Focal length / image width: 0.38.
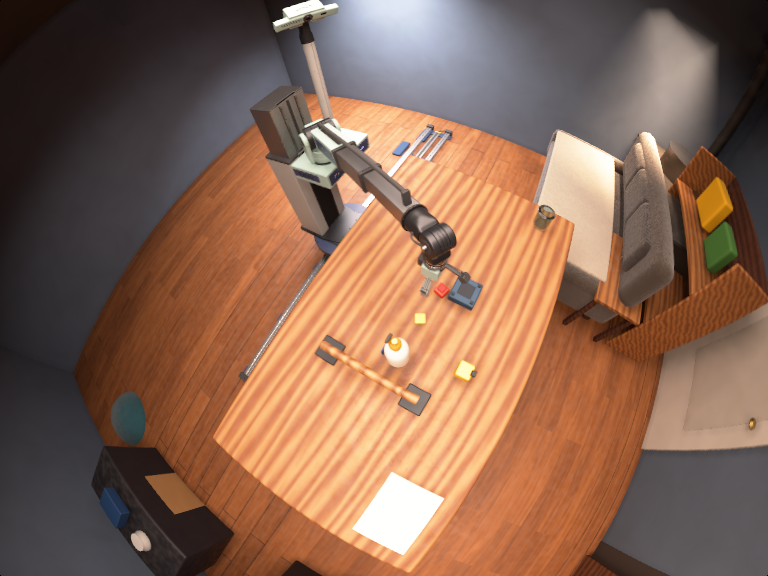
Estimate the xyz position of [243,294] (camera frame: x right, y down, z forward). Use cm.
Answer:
(-107.1, 5.0, 202.6)

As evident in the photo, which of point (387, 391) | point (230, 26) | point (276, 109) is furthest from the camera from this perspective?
point (230, 26)

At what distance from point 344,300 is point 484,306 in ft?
1.707

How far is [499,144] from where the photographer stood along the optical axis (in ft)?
8.071

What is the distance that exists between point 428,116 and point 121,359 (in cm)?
400.3

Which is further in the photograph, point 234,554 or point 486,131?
point 486,131

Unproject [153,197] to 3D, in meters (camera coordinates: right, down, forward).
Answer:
(-2.506, -0.984, 2.331)

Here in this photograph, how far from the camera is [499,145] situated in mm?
2454

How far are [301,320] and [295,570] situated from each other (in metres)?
1.598

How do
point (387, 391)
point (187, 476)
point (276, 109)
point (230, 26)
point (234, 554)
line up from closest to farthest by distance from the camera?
point (387, 391) → point (276, 109) → point (234, 554) → point (187, 476) → point (230, 26)

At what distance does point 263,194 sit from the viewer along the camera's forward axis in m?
2.445

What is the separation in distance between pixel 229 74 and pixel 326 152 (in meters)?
2.779

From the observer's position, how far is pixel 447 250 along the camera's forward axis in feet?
2.202

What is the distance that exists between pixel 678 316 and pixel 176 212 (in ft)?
14.059

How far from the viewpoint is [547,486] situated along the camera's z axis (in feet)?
4.225

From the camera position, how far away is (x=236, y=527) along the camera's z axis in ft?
4.291

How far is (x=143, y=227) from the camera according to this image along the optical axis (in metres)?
2.364

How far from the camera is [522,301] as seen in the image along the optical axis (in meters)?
1.006

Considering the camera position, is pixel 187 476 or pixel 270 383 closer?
pixel 270 383

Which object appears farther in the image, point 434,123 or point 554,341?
point 434,123

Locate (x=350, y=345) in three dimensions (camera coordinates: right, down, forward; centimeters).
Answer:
(-11.8, 20.3, 100.2)

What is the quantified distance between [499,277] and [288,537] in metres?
1.960

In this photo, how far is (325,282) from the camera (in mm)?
1114
